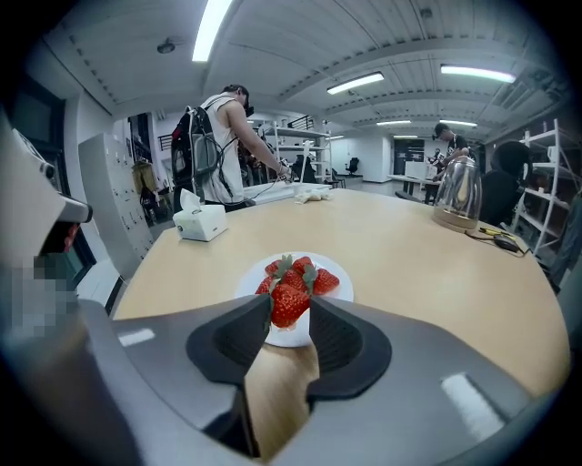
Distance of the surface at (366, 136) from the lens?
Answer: 4.503 m
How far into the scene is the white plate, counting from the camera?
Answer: 0.185 m
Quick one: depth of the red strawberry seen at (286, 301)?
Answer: 0.099 m
